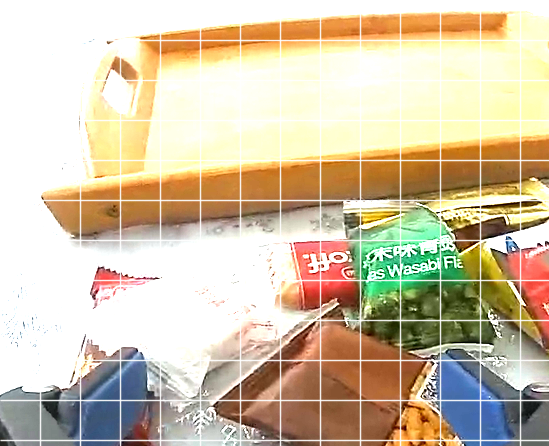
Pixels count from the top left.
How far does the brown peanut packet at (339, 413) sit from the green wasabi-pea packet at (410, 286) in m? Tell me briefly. About 0.050 m apart.
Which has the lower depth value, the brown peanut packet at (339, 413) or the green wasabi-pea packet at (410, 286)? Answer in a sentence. It's the brown peanut packet.
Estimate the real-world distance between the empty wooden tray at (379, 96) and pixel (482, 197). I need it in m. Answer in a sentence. The distance is about 0.138 m.
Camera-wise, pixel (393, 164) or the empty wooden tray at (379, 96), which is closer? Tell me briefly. Looks like pixel (393, 164).
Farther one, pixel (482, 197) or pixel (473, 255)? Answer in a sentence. Pixel (482, 197) is deeper.
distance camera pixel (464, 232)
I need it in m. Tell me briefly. About 0.229 m from the camera.
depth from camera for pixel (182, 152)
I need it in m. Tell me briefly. Roughly 0.316 m.
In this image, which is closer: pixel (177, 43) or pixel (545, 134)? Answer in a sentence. It looks like pixel (545, 134) is nearer.
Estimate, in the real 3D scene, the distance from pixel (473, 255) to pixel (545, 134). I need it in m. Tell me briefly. 0.110 m
